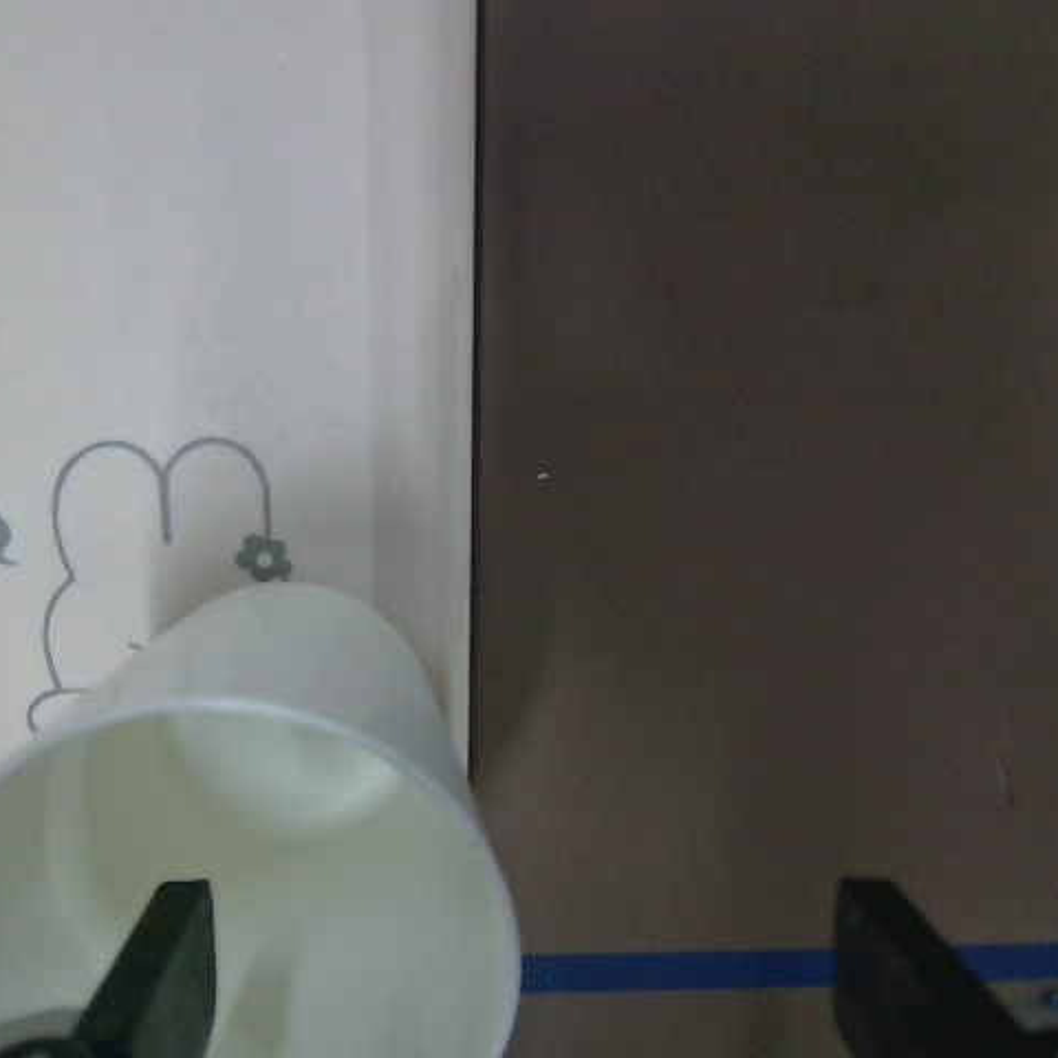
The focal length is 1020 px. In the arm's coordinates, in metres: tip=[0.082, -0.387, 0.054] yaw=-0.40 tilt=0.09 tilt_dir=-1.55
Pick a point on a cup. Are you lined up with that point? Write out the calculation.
Cup: pixel (265, 754)
Where the gripper would land: (505, 751)
Offset right in the picture ≈ -0.051 m
Offset up in the picture ≈ 0.001 m
Picture right, in the arm's axes = (cos(yaw), sin(yaw)) = (cos(-0.40), sin(-0.40)) = (0.921, -0.389)
Picture up, in the arm's axes = (-sin(yaw), cos(yaw)) = (0.389, 0.921)
Move = offset right × picture right + offset up × picture up = -0.051 × (0.921, -0.389) + 0.001 × (0.389, 0.921) = (-0.047, 0.021) m
Target = tip + move = (0.082, -0.387) + (-0.047, 0.021) = (0.035, -0.366) m
Length of the move = √((-0.047)² + 0.021²) = 0.051 m
Lined up (within 0.02 m)? 0.051 ≥ 0.02, so no
